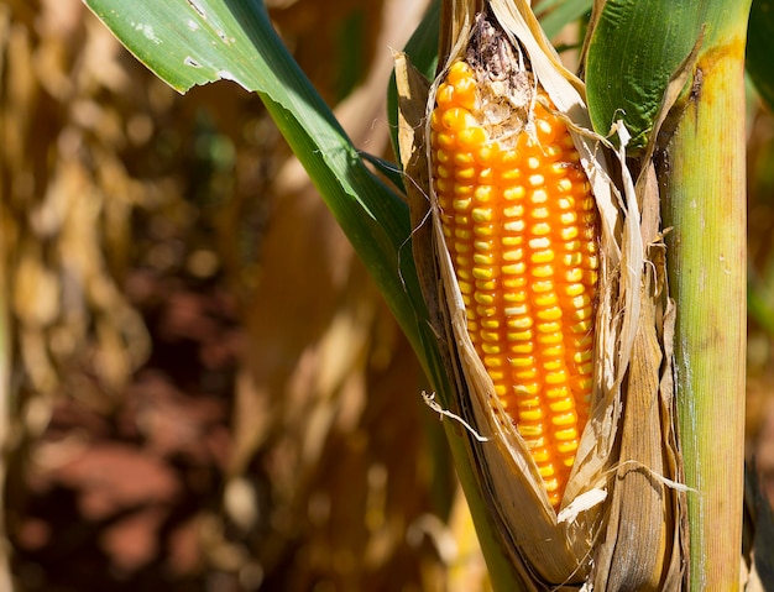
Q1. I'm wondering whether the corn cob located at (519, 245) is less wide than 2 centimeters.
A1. Nope

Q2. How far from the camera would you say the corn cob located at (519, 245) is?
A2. 37.9 centimeters

